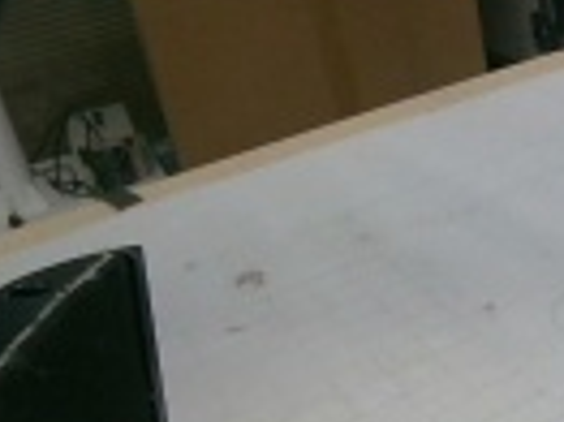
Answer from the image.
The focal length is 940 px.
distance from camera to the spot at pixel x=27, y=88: 281.0 cm
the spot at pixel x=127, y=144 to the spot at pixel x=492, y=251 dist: 229.6 cm
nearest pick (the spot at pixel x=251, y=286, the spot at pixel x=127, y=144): the spot at pixel x=251, y=286
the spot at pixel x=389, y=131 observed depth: 74.5 cm
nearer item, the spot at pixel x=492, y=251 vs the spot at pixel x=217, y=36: the spot at pixel x=492, y=251
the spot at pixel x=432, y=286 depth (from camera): 50.1 cm
